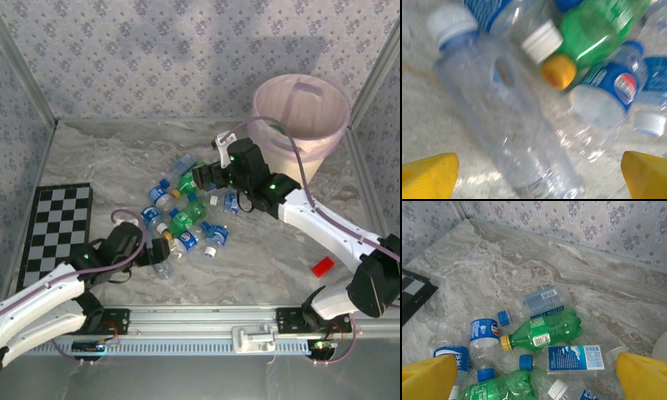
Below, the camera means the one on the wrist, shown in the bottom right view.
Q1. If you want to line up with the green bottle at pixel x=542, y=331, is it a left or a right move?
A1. right

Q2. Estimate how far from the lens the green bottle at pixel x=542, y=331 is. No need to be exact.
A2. 0.30 m

